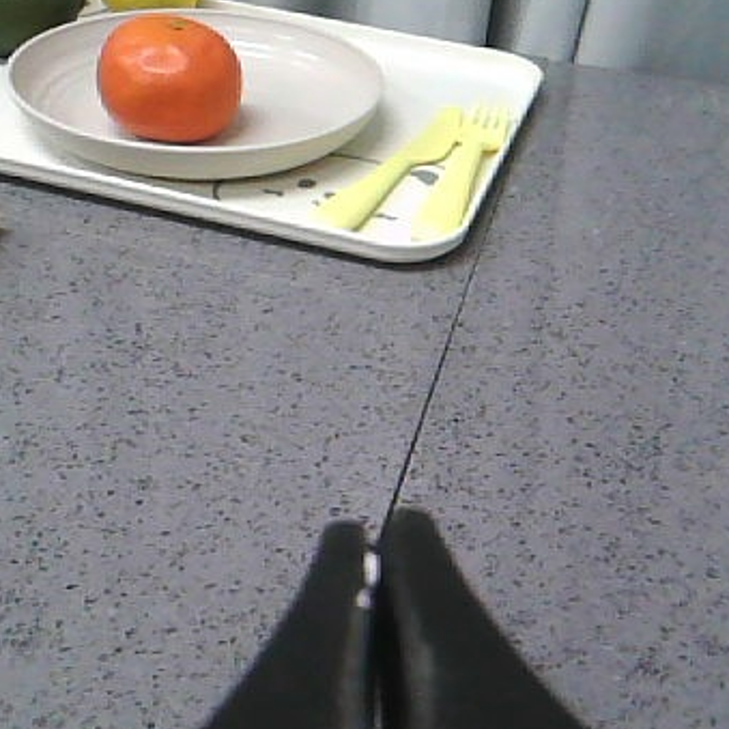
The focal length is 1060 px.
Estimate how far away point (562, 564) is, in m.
0.337
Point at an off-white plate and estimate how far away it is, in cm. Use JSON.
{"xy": [312, 84], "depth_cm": 62.7}
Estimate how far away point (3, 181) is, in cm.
51.9
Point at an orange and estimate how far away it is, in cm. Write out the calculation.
Position in the image: (168, 72)
Endpoints: (97, 78), (241, 78)
Span in pixels = 241 - 97 = 144 px
Physical span ≈ 7.1 cm
Distance from the camera = focal length × physical span / span in pixels = 1060 × 7.1 / 144 = 52.3 cm
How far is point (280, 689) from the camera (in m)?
0.080
